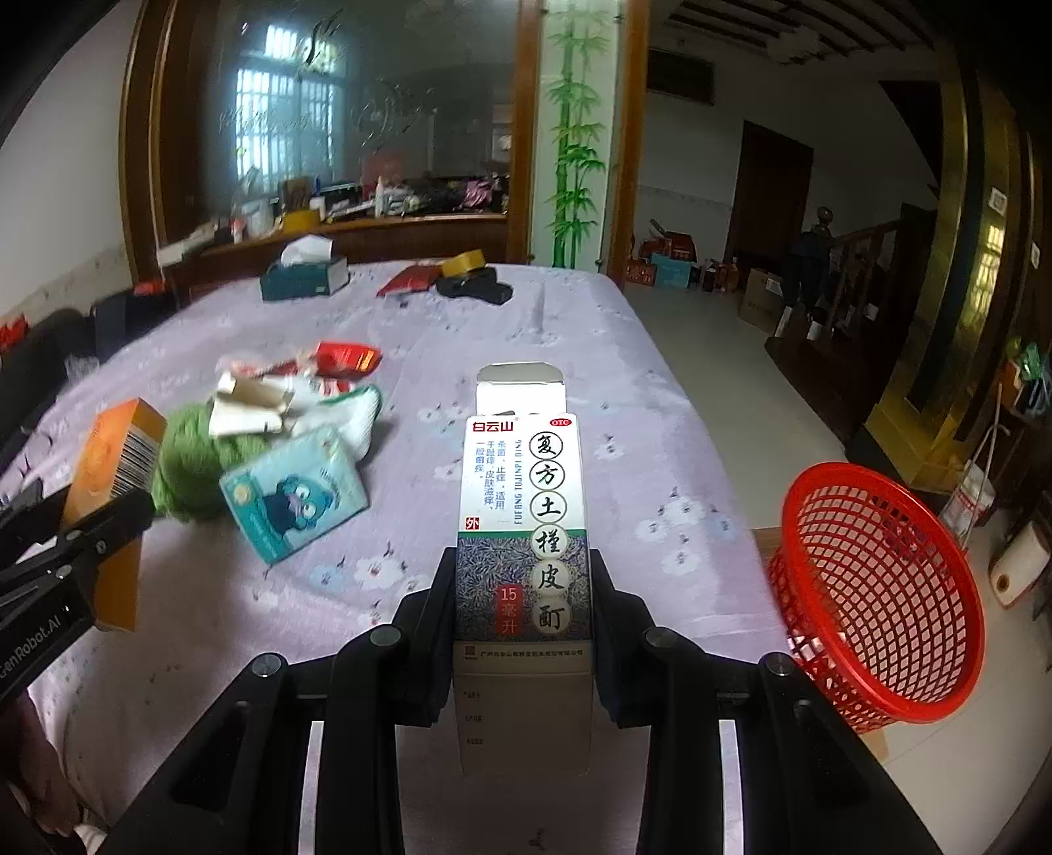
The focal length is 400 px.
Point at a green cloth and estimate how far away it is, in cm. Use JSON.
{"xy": [191, 464], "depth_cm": 18.4}
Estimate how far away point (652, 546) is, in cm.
21.1
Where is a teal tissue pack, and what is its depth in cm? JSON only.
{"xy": [294, 494], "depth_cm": 19.5}
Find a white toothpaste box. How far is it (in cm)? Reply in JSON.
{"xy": [524, 583], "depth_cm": 9.6}
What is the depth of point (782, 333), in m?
2.615
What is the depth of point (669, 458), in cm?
27.0
